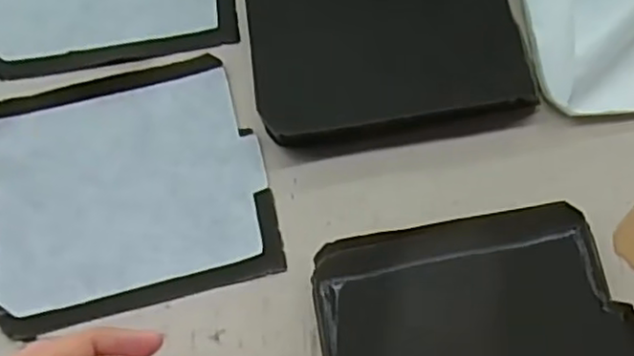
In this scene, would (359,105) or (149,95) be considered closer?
(359,105)

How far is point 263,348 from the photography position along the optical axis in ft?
1.022

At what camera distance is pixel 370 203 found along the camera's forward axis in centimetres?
33.3

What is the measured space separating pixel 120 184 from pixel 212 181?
4.6 cm

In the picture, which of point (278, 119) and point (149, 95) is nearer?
point (278, 119)

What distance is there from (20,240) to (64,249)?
0.077 feet

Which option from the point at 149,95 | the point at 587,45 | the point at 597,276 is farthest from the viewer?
the point at 149,95

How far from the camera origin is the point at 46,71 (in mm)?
388

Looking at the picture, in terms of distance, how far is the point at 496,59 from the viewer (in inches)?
13.21

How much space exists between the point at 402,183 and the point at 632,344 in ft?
0.422

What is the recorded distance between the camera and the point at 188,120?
360 mm

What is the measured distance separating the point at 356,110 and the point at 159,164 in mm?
104

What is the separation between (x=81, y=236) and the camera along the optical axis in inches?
13.41

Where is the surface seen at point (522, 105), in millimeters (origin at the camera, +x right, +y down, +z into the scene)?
(103, -37, 332)

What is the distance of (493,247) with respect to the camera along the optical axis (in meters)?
0.305

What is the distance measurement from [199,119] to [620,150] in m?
0.216

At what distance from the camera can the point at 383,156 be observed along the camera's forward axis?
343mm

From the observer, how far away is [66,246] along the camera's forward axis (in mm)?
339

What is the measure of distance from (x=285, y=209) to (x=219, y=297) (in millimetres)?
52

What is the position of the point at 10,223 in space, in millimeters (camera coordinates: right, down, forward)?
(-148, 23, 349)

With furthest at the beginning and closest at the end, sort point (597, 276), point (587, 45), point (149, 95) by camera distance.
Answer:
point (149, 95), point (587, 45), point (597, 276)

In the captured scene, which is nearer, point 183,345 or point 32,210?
point 183,345

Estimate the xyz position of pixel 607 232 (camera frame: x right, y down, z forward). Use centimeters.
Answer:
(13.8, 2.6, 30.9)
